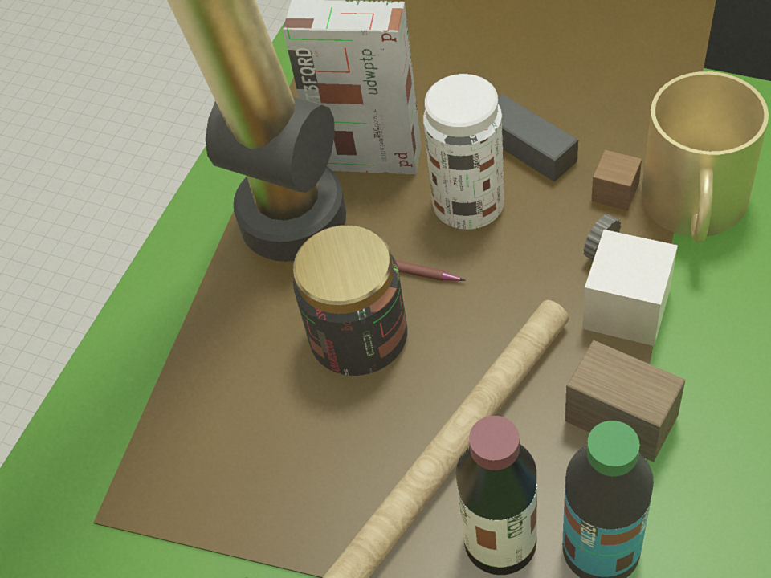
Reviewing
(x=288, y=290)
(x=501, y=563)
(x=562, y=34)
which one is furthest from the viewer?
(x=562, y=34)

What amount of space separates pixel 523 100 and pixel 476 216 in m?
0.159

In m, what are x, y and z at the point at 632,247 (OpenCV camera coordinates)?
(0.188, -0.031, 0.884)

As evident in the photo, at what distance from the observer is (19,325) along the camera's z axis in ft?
6.609

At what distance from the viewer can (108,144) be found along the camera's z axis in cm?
224.7

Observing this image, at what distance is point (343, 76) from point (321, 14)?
0.179 ft

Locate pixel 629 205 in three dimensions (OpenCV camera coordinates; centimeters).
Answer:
(20.4, -7.0, 97.3)

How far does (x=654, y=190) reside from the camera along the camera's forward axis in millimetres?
941

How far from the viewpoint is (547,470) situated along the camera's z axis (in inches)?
33.31

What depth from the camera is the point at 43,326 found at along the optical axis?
2008mm

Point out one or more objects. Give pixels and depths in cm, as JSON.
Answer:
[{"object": "bottle", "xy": [606, 503], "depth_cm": 70.0}, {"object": "jar", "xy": [350, 299], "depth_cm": 82.9}]

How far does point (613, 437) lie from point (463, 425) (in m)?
0.180

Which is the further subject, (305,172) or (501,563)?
(305,172)

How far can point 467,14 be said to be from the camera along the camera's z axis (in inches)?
44.79

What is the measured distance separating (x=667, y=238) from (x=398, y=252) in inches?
8.74

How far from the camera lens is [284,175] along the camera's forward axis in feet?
2.922

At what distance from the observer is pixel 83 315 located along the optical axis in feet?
6.605

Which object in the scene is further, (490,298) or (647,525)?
(490,298)
